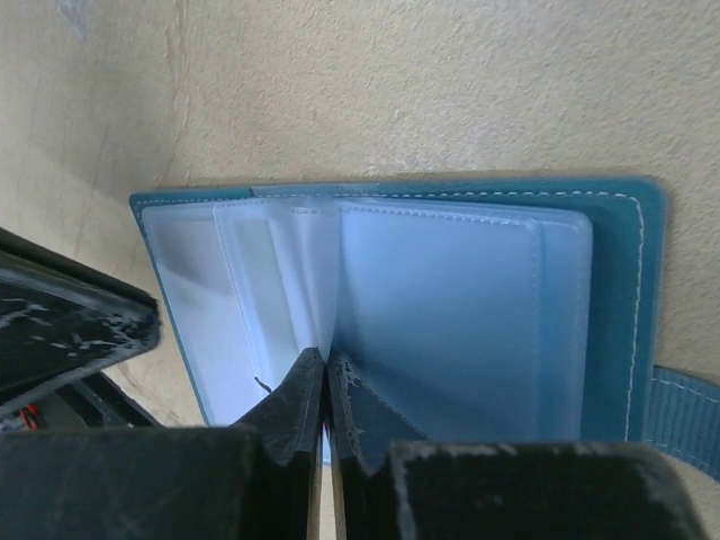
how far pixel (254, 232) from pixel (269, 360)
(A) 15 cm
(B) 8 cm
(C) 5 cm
C
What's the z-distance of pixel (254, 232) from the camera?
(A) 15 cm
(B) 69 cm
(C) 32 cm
A
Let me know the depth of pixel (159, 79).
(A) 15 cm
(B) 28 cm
A
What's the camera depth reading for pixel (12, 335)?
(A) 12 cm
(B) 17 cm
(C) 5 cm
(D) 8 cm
A
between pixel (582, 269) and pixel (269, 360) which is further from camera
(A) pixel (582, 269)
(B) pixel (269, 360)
B
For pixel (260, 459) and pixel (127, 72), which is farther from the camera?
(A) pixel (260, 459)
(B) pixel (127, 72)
B
